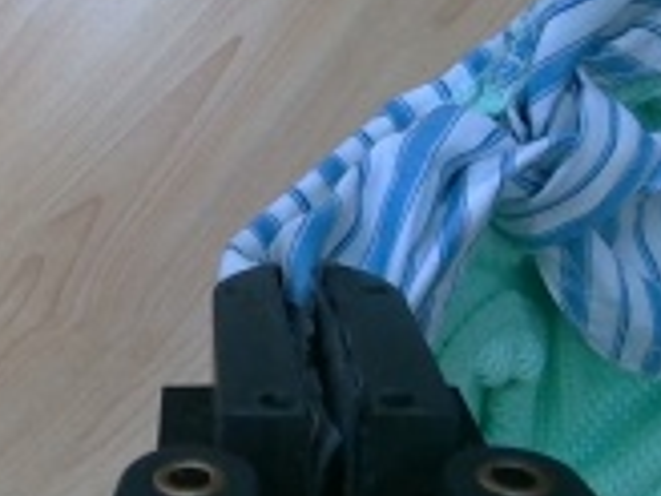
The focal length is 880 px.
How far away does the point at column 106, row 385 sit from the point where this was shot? 232mm.
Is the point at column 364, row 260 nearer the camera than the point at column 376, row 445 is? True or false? False.
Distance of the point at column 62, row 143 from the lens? 273mm.
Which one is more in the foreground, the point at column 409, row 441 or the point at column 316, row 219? The point at column 409, row 441.
